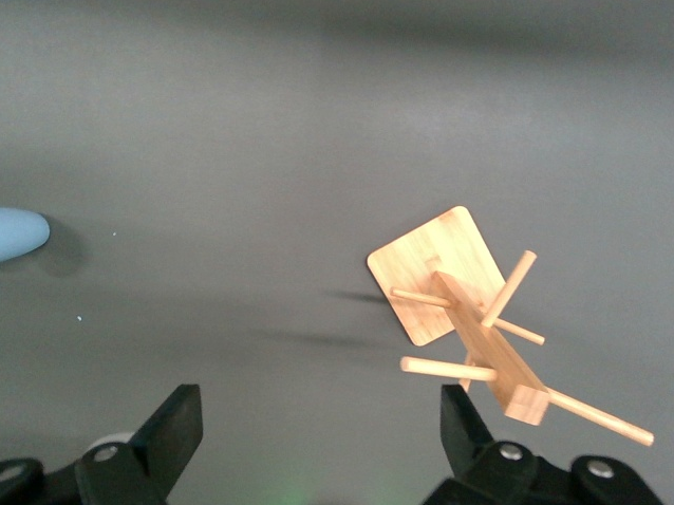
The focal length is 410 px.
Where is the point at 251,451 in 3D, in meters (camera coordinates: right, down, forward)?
(-0.139, 0.326, 0.666)

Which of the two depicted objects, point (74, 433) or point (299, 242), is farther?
point (74, 433)

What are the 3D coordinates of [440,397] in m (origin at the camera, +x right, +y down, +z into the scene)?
(0.161, 0.227, 0.636)

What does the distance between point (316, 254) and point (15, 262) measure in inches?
18.39

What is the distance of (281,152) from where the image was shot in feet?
1.913

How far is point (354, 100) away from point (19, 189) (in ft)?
1.686

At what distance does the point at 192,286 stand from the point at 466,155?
0.446m

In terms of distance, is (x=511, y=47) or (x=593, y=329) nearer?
(x=511, y=47)

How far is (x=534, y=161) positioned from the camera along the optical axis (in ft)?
1.868

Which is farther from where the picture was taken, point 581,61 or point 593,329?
point 593,329

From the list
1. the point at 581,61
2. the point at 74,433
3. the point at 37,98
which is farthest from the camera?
the point at 74,433

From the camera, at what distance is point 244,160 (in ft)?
1.925

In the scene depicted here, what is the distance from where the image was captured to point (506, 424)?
63.8 centimetres

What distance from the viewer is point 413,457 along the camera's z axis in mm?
655

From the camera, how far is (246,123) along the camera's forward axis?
57.8 centimetres

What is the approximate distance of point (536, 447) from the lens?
643mm

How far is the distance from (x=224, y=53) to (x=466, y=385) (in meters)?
0.520

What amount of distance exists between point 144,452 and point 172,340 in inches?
22.38

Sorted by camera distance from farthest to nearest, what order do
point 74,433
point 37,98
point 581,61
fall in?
point 74,433 > point 37,98 > point 581,61

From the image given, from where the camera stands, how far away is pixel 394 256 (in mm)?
594

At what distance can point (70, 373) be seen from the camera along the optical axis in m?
0.656

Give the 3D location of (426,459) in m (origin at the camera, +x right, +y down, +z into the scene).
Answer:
(0.144, 0.334, 0.654)

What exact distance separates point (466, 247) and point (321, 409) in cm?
33.7
